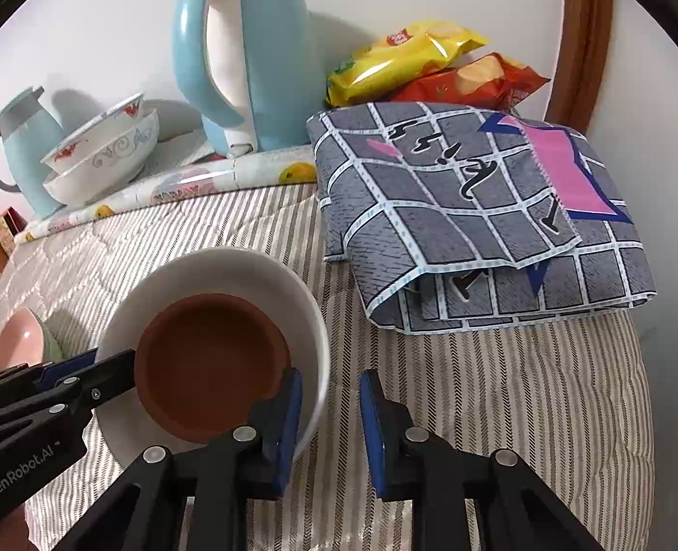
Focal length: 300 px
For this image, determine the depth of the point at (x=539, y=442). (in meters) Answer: 0.125 m
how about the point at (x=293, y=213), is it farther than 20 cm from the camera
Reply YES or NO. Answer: YES
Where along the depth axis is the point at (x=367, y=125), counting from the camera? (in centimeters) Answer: 20.5 cm
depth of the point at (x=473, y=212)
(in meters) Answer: 0.174 m
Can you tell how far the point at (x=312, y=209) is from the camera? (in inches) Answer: 9.6 in
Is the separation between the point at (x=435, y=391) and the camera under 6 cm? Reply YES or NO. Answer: NO
